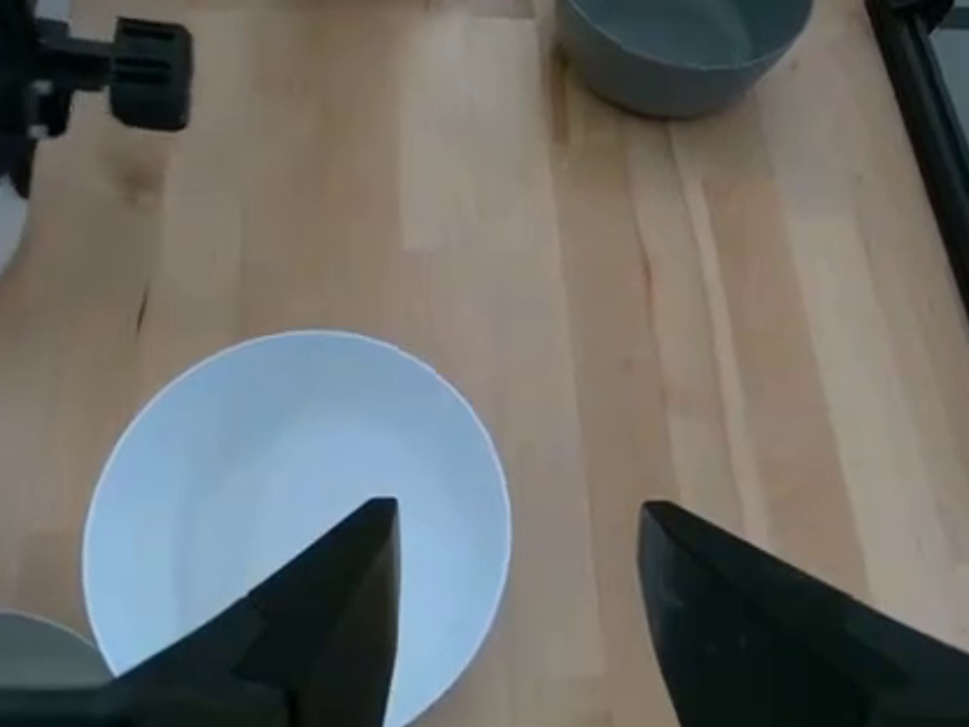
[request] In a per-half count of items, which half's total, left or right, does the white bowl near (313, 422) add to?
[reply] left
[request] Taking min over x of the image's centre point and the grey bowl near (676, 80), which would be picked, the centre or the object?
[reply] the centre
[request] Taking min over x of the image's centre point and the white bowl near (313, 422), which would be picked, the object or the centre?
[reply] the object
